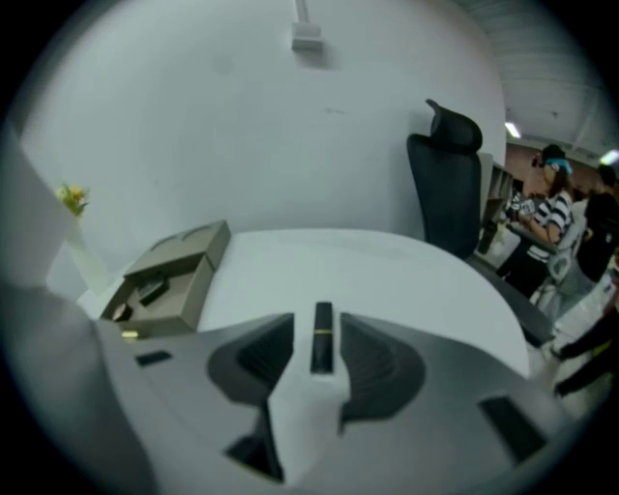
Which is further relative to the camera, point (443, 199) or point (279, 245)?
point (443, 199)

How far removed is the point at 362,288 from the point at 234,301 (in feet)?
0.612

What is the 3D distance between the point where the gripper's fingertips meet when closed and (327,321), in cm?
4.6

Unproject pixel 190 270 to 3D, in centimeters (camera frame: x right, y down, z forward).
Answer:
(-25.2, 5.5, 24.2)

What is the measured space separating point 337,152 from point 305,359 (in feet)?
1.651

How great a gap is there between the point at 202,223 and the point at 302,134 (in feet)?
1.354

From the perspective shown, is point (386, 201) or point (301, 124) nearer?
point (301, 124)

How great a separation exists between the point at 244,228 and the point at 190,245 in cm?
19.7

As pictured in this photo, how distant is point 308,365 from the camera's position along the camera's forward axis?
0.114 meters

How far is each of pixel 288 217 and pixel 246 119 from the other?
31.9 cm

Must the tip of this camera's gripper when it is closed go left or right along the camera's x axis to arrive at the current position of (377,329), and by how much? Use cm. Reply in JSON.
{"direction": "right", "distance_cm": 4.5}

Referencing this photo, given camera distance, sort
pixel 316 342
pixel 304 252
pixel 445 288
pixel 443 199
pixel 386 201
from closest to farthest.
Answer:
pixel 316 342 < pixel 445 288 < pixel 304 252 < pixel 443 199 < pixel 386 201

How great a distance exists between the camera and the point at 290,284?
215 mm

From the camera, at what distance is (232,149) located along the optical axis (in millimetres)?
336

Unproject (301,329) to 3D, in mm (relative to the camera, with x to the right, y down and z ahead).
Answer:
(-14, 98, 151)

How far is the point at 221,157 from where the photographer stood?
336mm

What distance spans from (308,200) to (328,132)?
22.2 centimetres

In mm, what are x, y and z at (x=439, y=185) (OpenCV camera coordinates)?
(431, -198, 383)

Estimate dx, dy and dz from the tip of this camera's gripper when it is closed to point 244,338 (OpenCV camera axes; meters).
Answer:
(-0.029, -0.003, -0.043)

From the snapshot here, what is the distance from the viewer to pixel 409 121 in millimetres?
402

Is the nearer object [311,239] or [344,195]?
[311,239]

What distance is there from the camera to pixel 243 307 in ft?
0.589

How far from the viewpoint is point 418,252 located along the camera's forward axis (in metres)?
0.252

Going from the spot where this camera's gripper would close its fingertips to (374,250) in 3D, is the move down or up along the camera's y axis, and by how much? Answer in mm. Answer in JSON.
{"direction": "up", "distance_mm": 38}

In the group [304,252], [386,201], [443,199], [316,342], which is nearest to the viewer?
[316,342]

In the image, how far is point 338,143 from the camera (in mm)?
400

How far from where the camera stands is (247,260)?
0.929 ft
